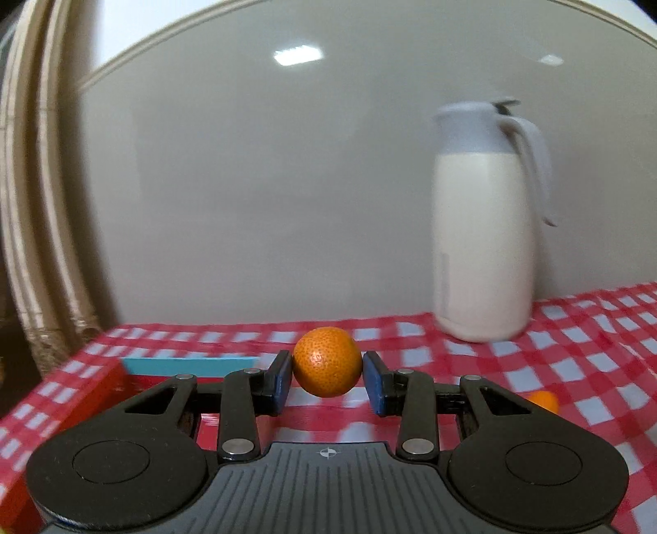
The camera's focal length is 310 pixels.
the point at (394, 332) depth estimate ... 0.373 m
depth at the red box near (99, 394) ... 0.218 m
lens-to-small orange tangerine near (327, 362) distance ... 0.129 m
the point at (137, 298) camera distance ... 0.533 m
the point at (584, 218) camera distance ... 0.358 m
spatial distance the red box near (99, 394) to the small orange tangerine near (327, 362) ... 0.246 m
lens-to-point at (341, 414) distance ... 0.253 m
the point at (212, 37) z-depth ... 0.355 m
